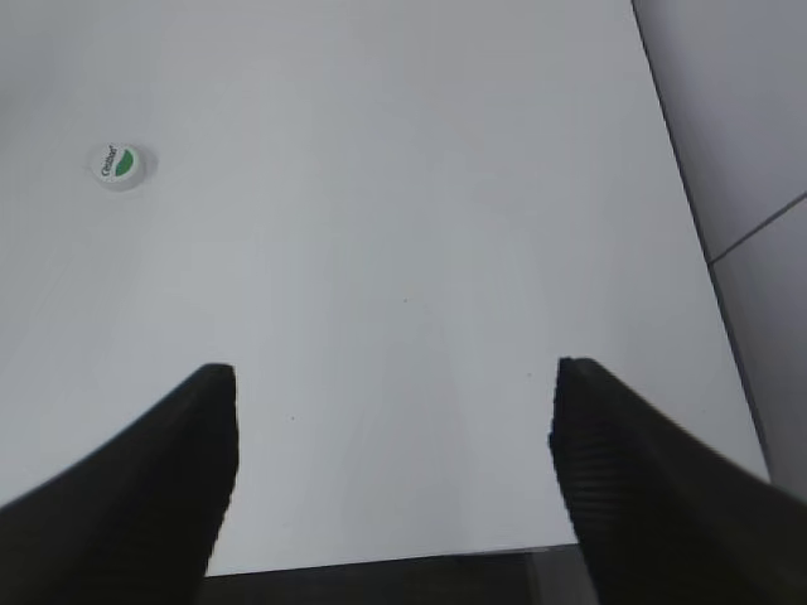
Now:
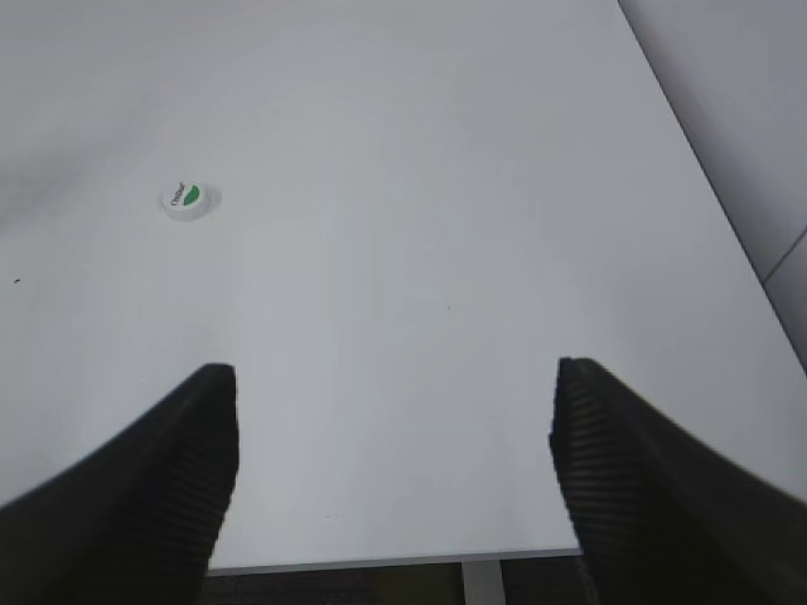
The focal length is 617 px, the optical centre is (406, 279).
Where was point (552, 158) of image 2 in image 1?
[520, 124]
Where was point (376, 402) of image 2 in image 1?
[329, 408]
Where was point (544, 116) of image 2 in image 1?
[514, 69]
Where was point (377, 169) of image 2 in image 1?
[332, 132]
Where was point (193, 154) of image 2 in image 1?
[123, 105]
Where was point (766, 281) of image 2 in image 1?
[713, 263]
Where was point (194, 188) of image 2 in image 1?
[127, 154]
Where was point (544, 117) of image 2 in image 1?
[514, 71]
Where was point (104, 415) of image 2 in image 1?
[48, 424]
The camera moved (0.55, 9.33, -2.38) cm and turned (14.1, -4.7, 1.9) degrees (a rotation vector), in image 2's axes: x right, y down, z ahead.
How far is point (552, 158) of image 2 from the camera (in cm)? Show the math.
Match in image 1: (520, 124)
Lens distortion: small
Corrected for the turn = (520, 124) rotated by (-14.1, 4.7, -1.9) degrees = (566, 273)
Parallax in y = 273 − 158 = 115 px
Pixels from centre = 273 − 279 = -6 px
Depth = (focal length × move down − pixels from centre × move ahead) / parallax = (617 × 9.33 − (-6) × (-2.38)) / 115 = (5756.61 − 14.28) / 115 = 5742.33 / 115 = 49.9 cm
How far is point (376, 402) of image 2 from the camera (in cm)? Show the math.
Match in image 1: (329, 408)
Lens distortion: small
Corrected for the turn = (329, 408) rotated by (-14.1, 4.7, -1.9) degrees = (383, 579)
Parallax in y = 579 − 402 = 177 px
Pixels from centre = 579 − 279 = 300 px
Depth = (focal length × move down − pixels from centre × move ahead) / parallax = (617 × 9.33 − 300 × (-2.38)) / 177 = (5756.61 − (-714)) / 177 = 6470.61 / 177 = 36.6 cm
